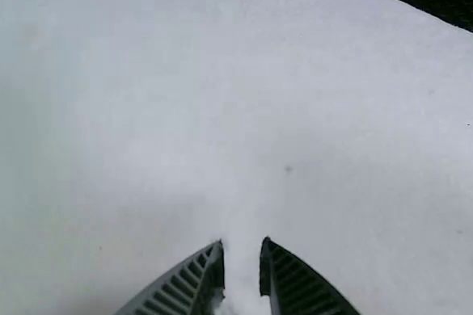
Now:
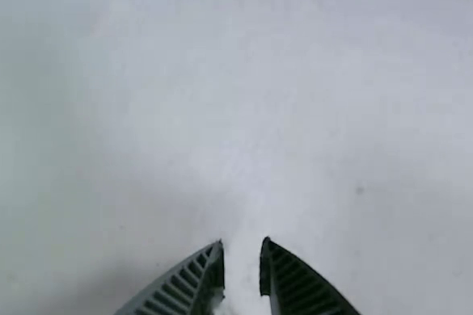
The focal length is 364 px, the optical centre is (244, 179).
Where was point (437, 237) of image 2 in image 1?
[362, 206]
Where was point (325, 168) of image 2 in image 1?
[256, 154]
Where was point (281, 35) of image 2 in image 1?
[211, 41]
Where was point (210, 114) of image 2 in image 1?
[147, 113]
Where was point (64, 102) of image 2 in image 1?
[7, 112]
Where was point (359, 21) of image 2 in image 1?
[282, 24]
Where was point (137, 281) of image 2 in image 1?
[81, 267]
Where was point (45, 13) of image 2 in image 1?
out of view
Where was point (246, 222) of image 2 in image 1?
[184, 206]
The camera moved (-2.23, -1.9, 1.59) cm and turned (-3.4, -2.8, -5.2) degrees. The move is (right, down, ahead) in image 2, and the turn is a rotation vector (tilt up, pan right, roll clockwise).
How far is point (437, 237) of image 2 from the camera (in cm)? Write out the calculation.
In image 1: (362, 206)
Lens distortion: small
Without the rotation = (362, 206) rotated by (3.4, 2.8, 5.2) degrees = (379, 196)
Parallax in x = 379 - 437 = -58 px
Pixels from centre = 379 - 244 = 135 px
Depth = (focal length * move right - pixels from centre * move ahead) / parallax = (364 * (-2.23) - 135 * 1.59) / (-58) = (-811.72 - 214.65) / (-58) = -1026.37 / (-58) = 17.7 cm
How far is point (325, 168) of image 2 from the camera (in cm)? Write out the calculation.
In image 1: (256, 154)
Lens distortion: small
Without the rotation = (256, 154) rotated by (3.4, 2.8, 5.2) degrees = (277, 134)
Parallax in x = 277 - 325 = -48 px
Pixels from centre = 277 - 244 = 33 px
Depth = (focal length * move right - pixels from centre * move ahead) / parallax = (364 * (-2.23) - 33 * 1.59) / (-48) = (-811.72 - 52.47) / (-48) = -864.19 / (-48) = 18.0 cm
